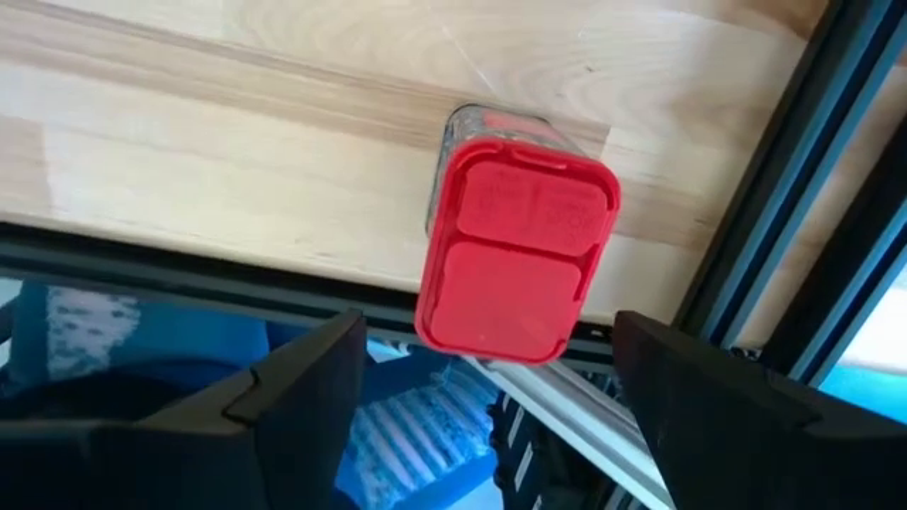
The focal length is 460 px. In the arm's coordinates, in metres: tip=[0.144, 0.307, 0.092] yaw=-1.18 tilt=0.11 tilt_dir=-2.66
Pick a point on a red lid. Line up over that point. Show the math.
Red lid: pixel (530, 197)
Where the gripper would land: (488, 281)
Gap right in the image ≈ 0.010 m
Gap up in the image ≈ 0.025 m
Image right, in the arm's axes = (cos(yaw), sin(yaw)) = (cos(-1.18), sin(-1.18)) = (0.381, -0.925)
Image up, in the arm's axes = (-sin(yaw), cos(yaw)) = (0.925, 0.381)
Move = gap right × image right + gap up × image up = 0.010 × (0.381, -0.925) + 0.025 × (0.925, 0.381) = (0.027, 0.000) m
Target = tip + move = (0.144, 0.307) + (0.027, 0.000) = (0.171, 0.307) m
Distance to move = √(0.027² + 0.000²) = 0.027 m
Already lined up (within 0.02 m)? 0.027 ≥ 0.02, so no
